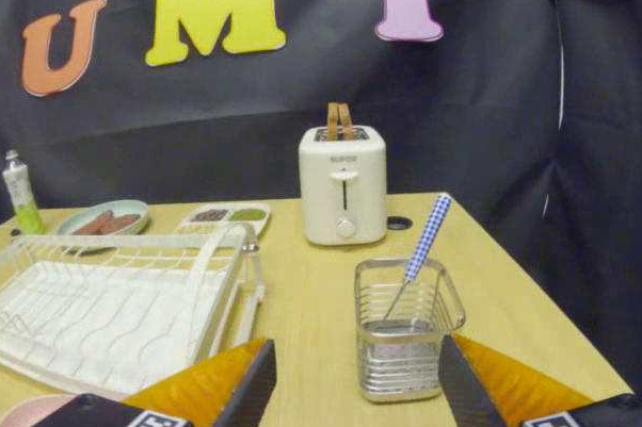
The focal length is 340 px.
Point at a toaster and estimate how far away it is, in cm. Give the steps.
Position in the image: (340, 163)
Endpoints: (300, 186), (385, 184)
Size in the image = sqrt((385 - 300)**2 + (186 - 184)**2) = 85 px
Real size ~ 12.0 cm
Depth = focal length * real size / size in the image = 340 * 12.0 / 85 = 48.0 cm
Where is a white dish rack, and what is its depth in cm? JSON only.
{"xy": [90, 310], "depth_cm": 29.4}
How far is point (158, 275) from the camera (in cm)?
38.9
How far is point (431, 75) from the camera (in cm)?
77.5
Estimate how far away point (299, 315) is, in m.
0.352
